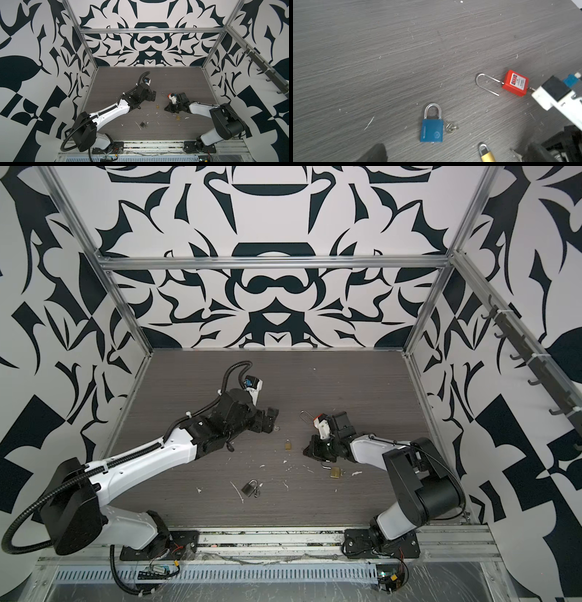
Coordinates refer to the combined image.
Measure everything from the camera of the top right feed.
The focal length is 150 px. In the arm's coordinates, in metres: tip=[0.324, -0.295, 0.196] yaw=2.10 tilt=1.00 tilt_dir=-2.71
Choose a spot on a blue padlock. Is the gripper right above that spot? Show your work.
Blue padlock: pixel (432, 130)
Going straight down, the gripper lands at: (437, 158)
Gap right in the image ≈ -0.012 m
Gap up in the image ≈ 0.039 m
Image right, in the arm's axes = (cos(yaw), sin(yaw)) = (cos(2.10), sin(2.10)) = (-0.505, 0.863)
Image up, in the arm's axes = (-sin(yaw), cos(yaw)) = (-0.863, -0.505)
Move = gap right * image right + gap up * image up = -0.012 * (-0.505, 0.863) + 0.039 * (-0.863, -0.505) = (-0.028, -0.030) m
Target = tip + move = (0.324, -0.295) + (-0.028, -0.030) = (0.296, -0.325) m
Distance to move = sqrt((-0.028)^2 + (-0.030)^2) = 0.041 m
Lined up (within 0.02 m)? 0.041 >= 0.02, so no
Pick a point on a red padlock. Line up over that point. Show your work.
Red padlock: pixel (514, 83)
Going straight down, the gripper lands at: (437, 158)
Gap right in the image ≈ 0.155 m
Gap up in the image ≈ 0.130 m
Image right, in the arm's axes = (cos(yaw), sin(yaw)) = (cos(2.10), sin(2.10)) = (-0.505, 0.863)
Image up, in the arm's axes = (-sin(yaw), cos(yaw)) = (-0.863, -0.505)
Move = gap right * image right + gap up * image up = 0.155 * (-0.505, 0.863) + 0.130 * (-0.863, -0.505) = (-0.190, 0.068) m
Target = tip + move = (0.324, -0.295) + (-0.190, 0.068) = (0.134, -0.227) m
Distance to move = sqrt((-0.190)^2 + 0.068^2) = 0.202 m
Already lined up (within 0.02 m)? 0.202 >= 0.02, so no
